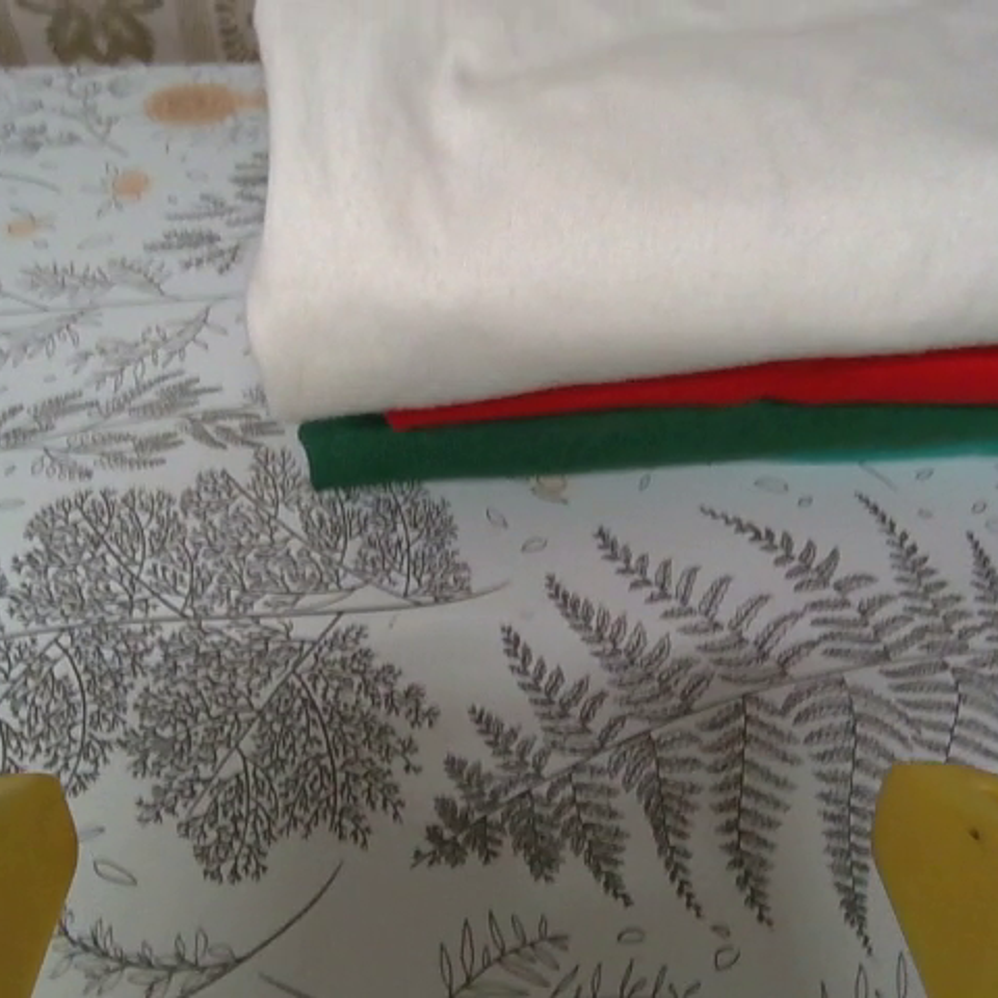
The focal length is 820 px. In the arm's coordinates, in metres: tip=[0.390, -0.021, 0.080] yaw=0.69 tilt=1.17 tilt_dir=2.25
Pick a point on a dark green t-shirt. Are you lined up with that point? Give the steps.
Dark green t-shirt: pixel (689, 439)
Going straight down, the gripper lands at: (464, 948)
Error right in the image ≈ 0.055 m
Error up in the image ≈ 0.103 m
Image right, in the arm's axes = (cos(yaw), sin(yaw)) = (cos(0.69), sin(0.69)) = (0.771, 0.637)
Image up, in the arm's axes = (-sin(yaw), cos(yaw)) = (-0.637, 0.771)
Move = error right * image right + error up * image up = 0.055 * (0.771, 0.637) + 0.103 * (-0.637, 0.771) = (-0.023, 0.114) m
New position = tip + move = (0.390, -0.021) + (-0.023, 0.114) = (0.367, 0.093) m
Distance to move = sqrt((-0.023)^2 + 0.114^2) = 0.116 m
Lined up (within 0.02 m)? 0.116 >= 0.02, so no
